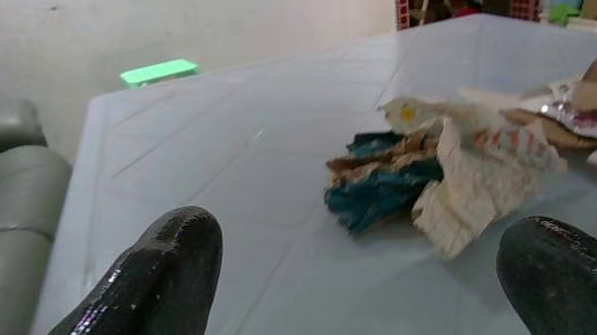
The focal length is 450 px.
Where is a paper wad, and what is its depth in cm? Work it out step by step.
Location: (495, 162)
Opposite edges: (419, 101), (507, 212)
Size in pixels = sqrt((507 - 419)^2 + (212 - 101)^2) = 142 px
True size: about 8.8 cm
Depth = focal length * true size / size in pixels = 450 * 8.8 / 142 = 27.9 cm
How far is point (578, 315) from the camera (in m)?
0.076
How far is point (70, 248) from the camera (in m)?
0.326
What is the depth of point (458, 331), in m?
0.209
